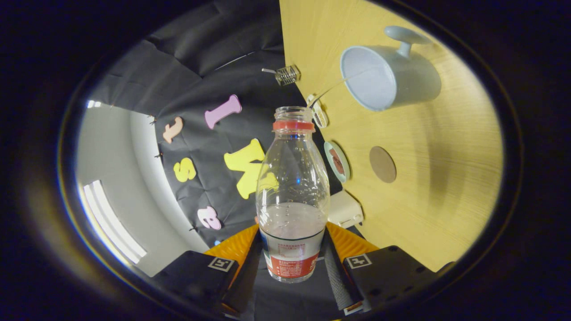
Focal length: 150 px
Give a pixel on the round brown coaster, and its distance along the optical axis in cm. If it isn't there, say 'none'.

(382, 163), 30.9 centimetres

